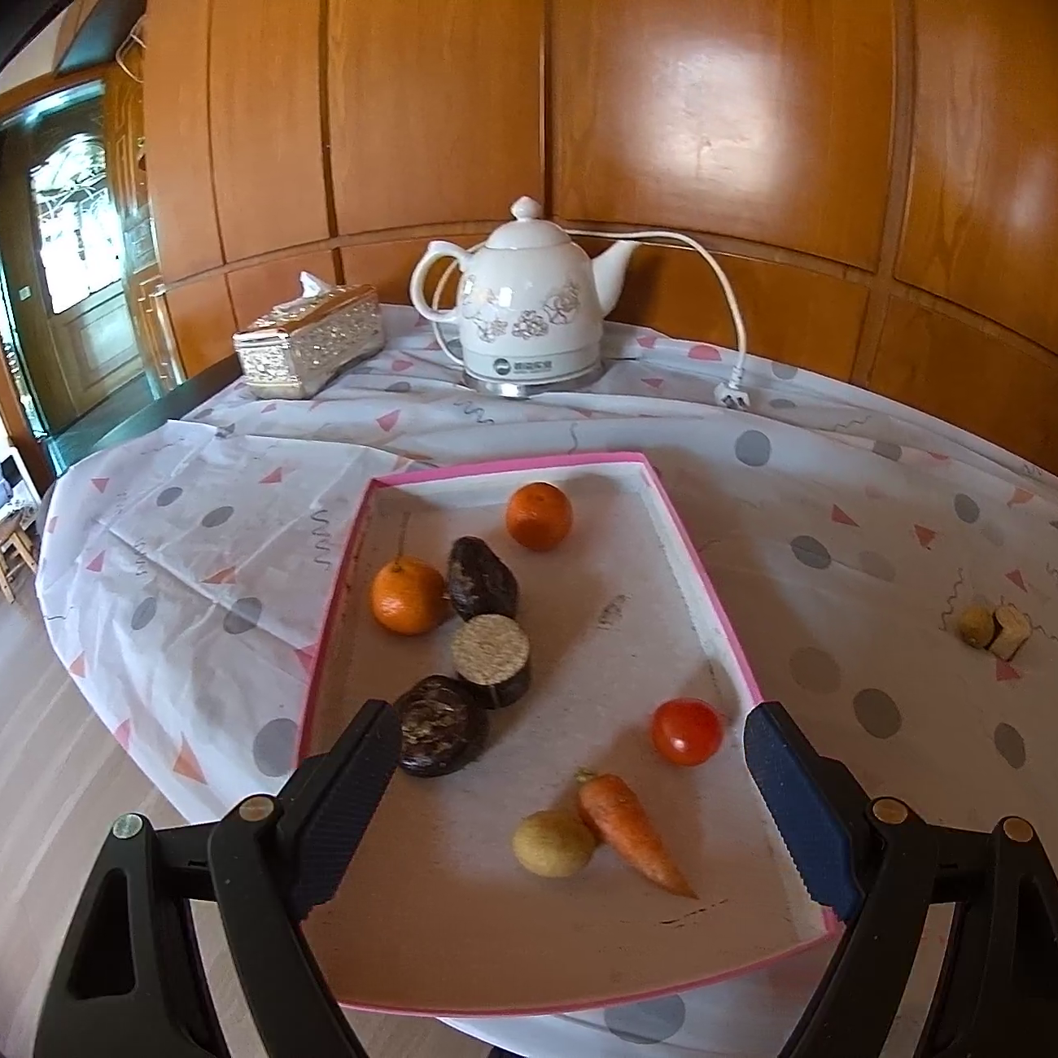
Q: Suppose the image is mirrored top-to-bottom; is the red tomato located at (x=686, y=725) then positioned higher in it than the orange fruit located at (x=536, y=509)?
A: yes
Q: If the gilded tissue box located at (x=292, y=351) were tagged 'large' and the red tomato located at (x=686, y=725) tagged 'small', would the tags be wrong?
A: no
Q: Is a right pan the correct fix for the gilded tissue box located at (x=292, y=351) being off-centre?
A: no
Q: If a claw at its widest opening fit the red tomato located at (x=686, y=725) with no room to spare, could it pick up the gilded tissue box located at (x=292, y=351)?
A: no
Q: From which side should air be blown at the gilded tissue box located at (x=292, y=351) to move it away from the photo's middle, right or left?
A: right
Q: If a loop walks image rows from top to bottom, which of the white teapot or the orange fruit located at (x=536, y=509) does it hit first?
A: the white teapot
